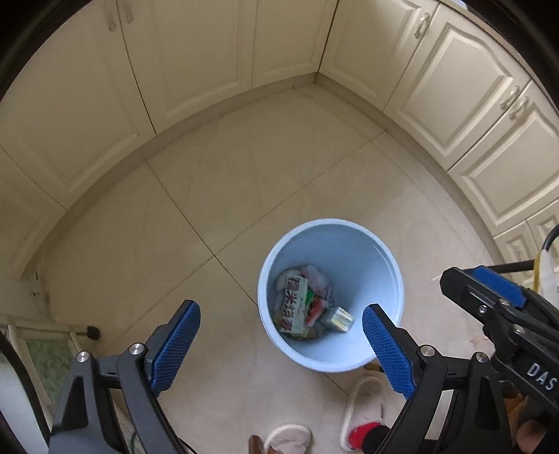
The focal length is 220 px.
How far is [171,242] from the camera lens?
0.413 m

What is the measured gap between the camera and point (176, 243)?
41.4 cm

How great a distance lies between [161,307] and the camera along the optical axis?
36.8cm

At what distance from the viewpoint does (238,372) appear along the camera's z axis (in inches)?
13.77

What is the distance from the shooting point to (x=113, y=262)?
37.7cm

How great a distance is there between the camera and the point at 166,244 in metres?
0.411
